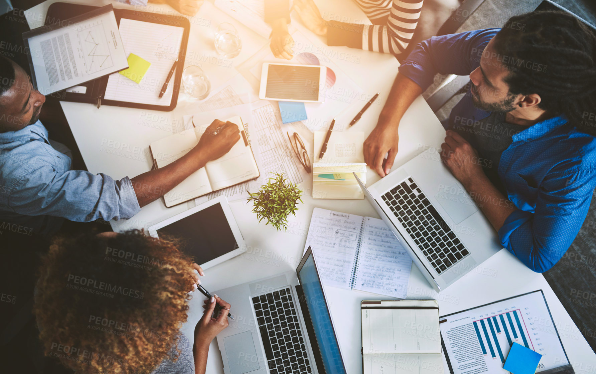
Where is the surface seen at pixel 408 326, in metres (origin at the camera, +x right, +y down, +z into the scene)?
(0.40, 0.51, 1.18)

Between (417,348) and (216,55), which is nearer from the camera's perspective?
(417,348)

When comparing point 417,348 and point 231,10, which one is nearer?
point 417,348

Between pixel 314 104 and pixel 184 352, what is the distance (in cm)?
105

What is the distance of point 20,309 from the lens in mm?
1322

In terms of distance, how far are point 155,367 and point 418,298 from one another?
3.12ft

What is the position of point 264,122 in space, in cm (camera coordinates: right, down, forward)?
(-14, -27, 135)

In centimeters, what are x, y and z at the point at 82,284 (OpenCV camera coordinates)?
(-64, 29, 97)

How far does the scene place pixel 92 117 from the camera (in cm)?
133

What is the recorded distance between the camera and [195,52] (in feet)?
4.58

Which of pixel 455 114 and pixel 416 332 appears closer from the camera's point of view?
pixel 416 332

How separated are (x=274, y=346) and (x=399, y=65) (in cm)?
124

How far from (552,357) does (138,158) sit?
5.70 ft

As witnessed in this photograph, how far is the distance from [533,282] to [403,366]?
58 cm

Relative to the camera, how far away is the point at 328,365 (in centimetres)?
108

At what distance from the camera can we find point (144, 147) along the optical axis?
52.1 inches

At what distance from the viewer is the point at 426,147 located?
1.33m

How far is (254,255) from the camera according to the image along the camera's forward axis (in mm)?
1243

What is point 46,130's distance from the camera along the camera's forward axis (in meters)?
1.44

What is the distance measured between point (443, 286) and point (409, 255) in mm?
156

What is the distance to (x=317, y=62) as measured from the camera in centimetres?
140
